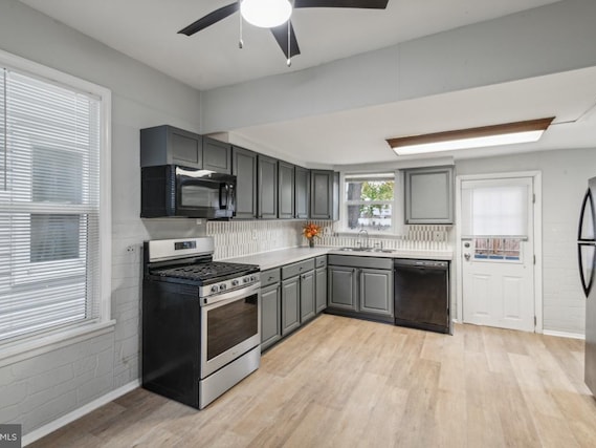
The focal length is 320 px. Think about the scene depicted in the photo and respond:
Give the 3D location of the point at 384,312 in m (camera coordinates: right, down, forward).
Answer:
(1.14, 1.16, 4.30)

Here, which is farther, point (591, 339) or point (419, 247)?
point (419, 247)

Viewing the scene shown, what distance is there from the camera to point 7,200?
1.85 meters

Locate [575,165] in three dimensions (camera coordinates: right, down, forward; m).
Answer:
(3.33, -0.71, 4.01)

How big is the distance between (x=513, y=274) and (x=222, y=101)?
4.15m

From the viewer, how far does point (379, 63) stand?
2.43 m

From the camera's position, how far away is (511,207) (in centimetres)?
430

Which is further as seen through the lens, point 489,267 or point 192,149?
point 489,267

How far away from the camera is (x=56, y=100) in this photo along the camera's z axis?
6.87 feet

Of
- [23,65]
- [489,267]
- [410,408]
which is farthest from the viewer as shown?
[489,267]

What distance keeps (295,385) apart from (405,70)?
8.60ft

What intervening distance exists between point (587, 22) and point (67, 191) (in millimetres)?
3405

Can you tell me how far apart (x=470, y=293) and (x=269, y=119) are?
11.8 ft

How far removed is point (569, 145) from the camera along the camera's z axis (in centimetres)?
383

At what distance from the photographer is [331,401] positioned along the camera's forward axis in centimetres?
251

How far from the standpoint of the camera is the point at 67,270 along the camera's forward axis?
2.17m

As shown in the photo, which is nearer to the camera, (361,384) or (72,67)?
(72,67)

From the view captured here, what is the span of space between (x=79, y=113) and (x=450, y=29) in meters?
2.65

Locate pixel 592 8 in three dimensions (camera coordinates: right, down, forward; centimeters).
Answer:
(168, -123, 191)

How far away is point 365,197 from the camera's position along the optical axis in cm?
518

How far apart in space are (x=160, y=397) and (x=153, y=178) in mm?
1746

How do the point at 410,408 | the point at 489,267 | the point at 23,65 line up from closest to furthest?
the point at 23,65, the point at 410,408, the point at 489,267

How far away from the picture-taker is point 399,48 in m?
2.37
